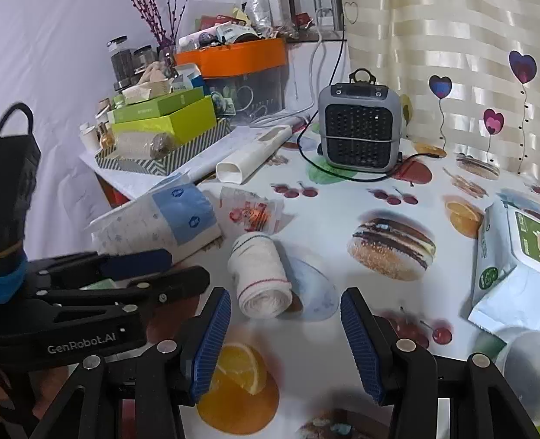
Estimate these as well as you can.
Between the surface at x=181, y=135 and the surface at x=355, y=429, the one that lies farther from the camera is the surface at x=181, y=135.
Of the surface at x=192, y=98 and the surface at x=322, y=262, the more remote from the camera is the surface at x=192, y=98.
The surface at x=331, y=407 sits 15 cm from the camera.
distance from the surface at x=192, y=98 to the surface at x=355, y=429 is roughly 65 cm
Relative to the camera, the surface at x=387, y=92 sits at a depth of 30 cm.
